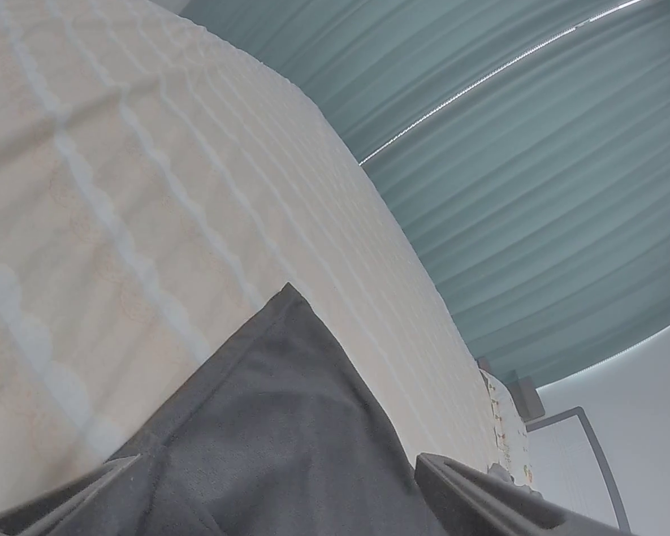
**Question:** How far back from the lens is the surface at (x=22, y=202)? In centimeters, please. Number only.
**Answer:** 10.3

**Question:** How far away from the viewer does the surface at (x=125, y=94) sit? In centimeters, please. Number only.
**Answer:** 21.7

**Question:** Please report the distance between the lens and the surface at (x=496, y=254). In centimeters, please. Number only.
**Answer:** 154.7

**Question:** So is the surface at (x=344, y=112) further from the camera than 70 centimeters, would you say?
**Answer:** yep

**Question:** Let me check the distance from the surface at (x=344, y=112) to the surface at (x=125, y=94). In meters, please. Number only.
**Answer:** 1.512

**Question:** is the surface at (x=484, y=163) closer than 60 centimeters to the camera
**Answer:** nope

